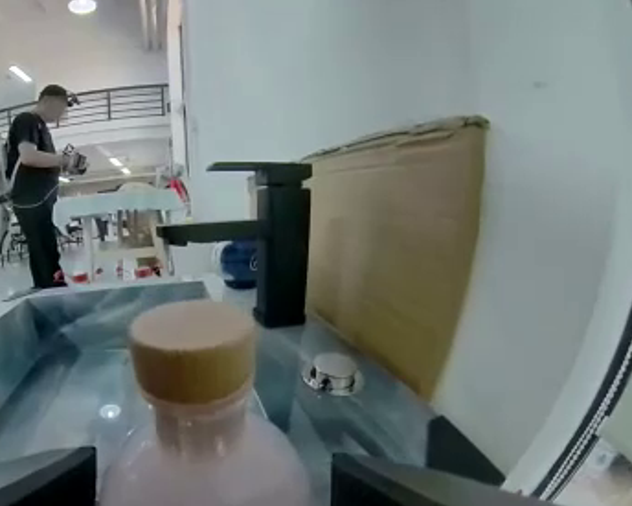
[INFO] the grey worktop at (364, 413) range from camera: 6.9 in
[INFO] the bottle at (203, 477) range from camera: 1.7 in
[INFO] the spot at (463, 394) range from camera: 7.8 in
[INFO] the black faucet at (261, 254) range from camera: 11.5 in
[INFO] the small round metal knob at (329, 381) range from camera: 7.9 in
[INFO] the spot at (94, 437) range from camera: 7.9 in
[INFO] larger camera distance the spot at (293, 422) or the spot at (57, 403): the spot at (57, 403)
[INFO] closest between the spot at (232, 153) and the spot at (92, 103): the spot at (232, 153)
